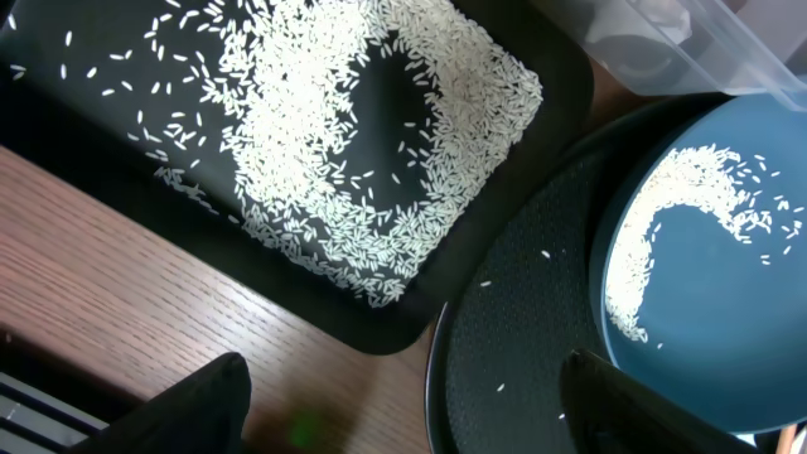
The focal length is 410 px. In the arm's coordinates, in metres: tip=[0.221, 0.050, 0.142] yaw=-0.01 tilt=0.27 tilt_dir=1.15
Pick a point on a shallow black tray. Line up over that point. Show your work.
Shallow black tray: at (377, 133)
Where the gripper would land: (376, 230)
Offset right in the picture ≈ 0.000 m
Offset up in the picture ≈ 0.057 m
Picture right, in the arm's axes = (cos(yaw), sin(yaw)) = (cos(-0.01), sin(-0.01)) = (1.000, -0.010)
Picture up, in the arm's axes = (-sin(yaw), cos(yaw)) = (0.010, 1.000)
Move = offset right × picture right + offset up × picture up = 0.000 × (1.000, -0.010) + 0.057 × (0.010, 1.000) = (0.001, 0.057) m
New position = tip + move = (0.221, 0.050) + (0.001, 0.057) = (0.222, 0.107) m
Length of the move = √(0.001² + 0.057²) = 0.057 m
Lined up to begin with (within 0.02 m)? 0.057 ≥ 0.02, so no
